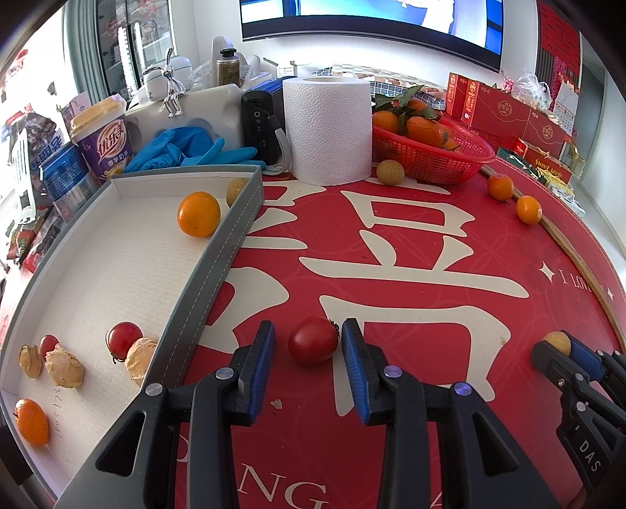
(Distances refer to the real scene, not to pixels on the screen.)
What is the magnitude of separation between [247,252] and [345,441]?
13.5cm

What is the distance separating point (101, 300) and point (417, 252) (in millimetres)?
250

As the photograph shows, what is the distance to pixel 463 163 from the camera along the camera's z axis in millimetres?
178

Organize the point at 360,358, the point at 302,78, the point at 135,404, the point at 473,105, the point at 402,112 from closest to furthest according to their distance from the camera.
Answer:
1. the point at 135,404
2. the point at 360,358
3. the point at 302,78
4. the point at 402,112
5. the point at 473,105

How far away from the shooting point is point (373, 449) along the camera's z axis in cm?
8.7

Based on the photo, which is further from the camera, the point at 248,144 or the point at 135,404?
the point at 248,144

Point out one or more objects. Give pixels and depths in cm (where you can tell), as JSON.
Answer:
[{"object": "tray", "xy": [219, 250], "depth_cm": 13.6}, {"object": "red cherry tomato", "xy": [313, 340], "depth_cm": 10.9}, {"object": "red worktop", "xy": [410, 250], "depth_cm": 16.5}, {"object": "loose brownish fruit", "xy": [389, 172], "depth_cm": 20.6}, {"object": "yellowish fruit", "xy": [236, 188]}]

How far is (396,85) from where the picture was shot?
105.3 cm

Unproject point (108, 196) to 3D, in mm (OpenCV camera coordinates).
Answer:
(-238, -85, 206)

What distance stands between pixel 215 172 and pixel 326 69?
62.39 inches

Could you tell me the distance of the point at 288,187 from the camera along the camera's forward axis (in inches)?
8.68

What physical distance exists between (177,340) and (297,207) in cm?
14.1

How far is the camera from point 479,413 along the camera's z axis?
50 mm

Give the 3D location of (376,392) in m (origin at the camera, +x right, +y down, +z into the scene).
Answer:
(0.023, 0.042, 0.070)

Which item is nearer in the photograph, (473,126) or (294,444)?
(294,444)

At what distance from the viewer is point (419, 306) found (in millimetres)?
136

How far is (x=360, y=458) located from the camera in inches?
3.34

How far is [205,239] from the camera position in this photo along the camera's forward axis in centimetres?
17.5
